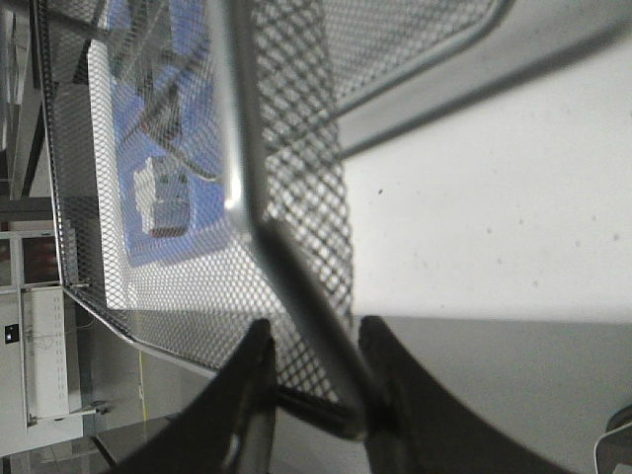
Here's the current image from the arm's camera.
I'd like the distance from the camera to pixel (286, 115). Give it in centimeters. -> 10.9 cm
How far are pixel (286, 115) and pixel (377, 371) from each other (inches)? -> 2.3 in
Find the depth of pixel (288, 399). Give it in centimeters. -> 7.9 cm
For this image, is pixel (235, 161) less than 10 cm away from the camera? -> yep
